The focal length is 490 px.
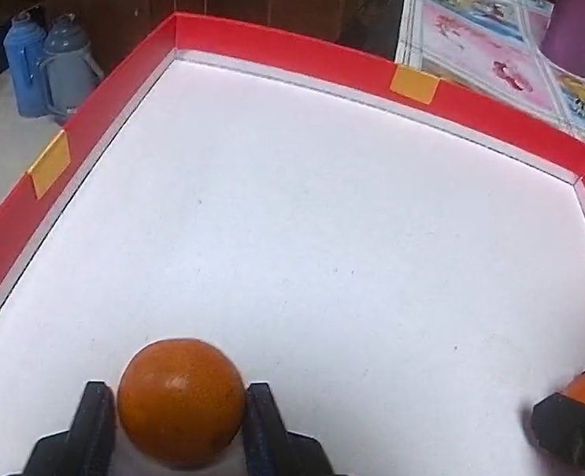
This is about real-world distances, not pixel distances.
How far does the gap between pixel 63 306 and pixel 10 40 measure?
1.566 m

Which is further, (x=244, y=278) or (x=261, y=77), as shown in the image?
(x=261, y=77)

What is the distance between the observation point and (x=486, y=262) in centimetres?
19.7

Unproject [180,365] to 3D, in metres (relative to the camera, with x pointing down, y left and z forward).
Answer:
(0.029, 0.025, 0.107)

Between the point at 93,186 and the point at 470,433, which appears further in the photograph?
the point at 93,186

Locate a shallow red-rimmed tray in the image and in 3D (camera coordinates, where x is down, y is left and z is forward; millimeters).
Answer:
[95,108], at (-53, 77, 179)

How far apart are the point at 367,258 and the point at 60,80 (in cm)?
147.5

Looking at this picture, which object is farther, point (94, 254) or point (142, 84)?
point (142, 84)

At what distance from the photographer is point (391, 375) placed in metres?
0.150

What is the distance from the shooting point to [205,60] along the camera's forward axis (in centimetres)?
25.5

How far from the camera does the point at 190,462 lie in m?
0.109

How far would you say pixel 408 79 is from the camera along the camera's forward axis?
249mm

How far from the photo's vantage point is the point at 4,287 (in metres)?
0.135

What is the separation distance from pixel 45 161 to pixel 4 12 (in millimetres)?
1976

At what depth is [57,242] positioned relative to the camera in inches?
6.13

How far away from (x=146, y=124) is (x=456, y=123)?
167 millimetres

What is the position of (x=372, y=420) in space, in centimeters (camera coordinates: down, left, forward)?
(5.4, -2.6, 13.9)

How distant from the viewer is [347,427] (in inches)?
5.33
